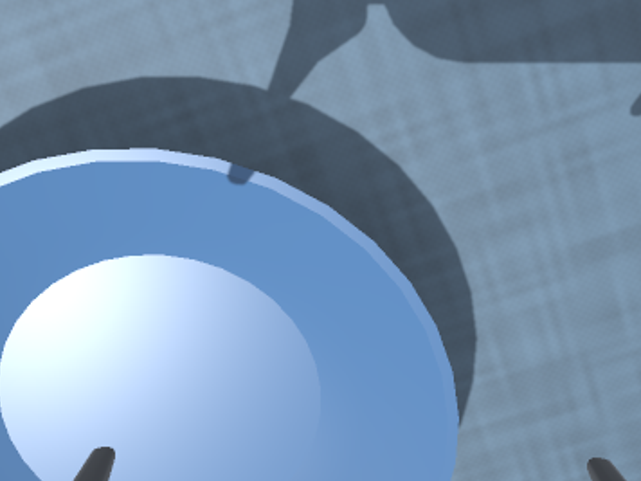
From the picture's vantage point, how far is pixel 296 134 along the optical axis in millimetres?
230

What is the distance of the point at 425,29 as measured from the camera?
22.1 cm

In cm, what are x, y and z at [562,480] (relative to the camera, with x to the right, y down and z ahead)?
(7.6, 7.5, 27.7)

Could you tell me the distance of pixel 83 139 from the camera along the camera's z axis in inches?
8.99

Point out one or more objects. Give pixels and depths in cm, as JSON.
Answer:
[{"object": "plate", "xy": [166, 361], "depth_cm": 25.1}]

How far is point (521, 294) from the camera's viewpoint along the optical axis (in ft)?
0.823

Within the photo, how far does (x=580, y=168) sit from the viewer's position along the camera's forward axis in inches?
9.32

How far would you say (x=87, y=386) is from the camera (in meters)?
0.253

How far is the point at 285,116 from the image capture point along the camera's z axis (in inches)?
8.97

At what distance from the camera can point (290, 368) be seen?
253 millimetres
